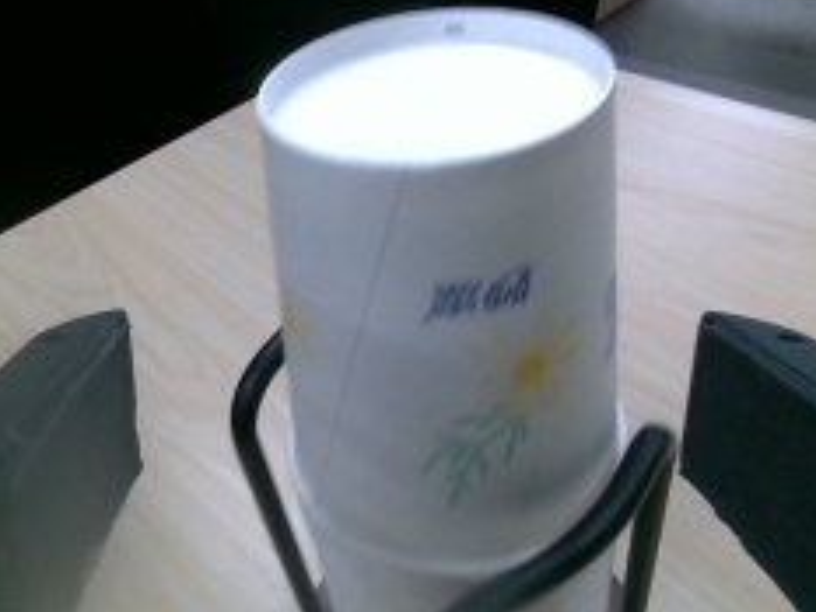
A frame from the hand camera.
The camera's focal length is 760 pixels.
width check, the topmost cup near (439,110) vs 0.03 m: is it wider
yes
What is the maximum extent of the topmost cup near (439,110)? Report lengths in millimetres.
100
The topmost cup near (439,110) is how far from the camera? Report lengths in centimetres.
10.9
